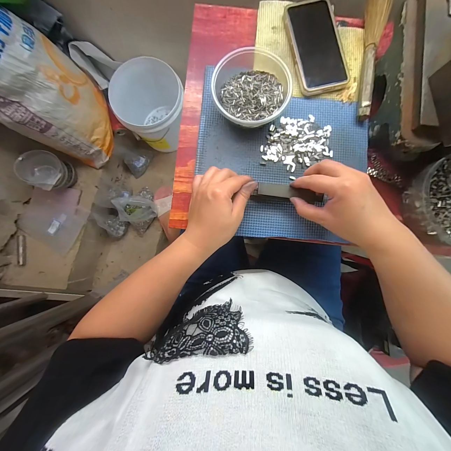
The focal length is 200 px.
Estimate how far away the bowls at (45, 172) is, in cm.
73.8
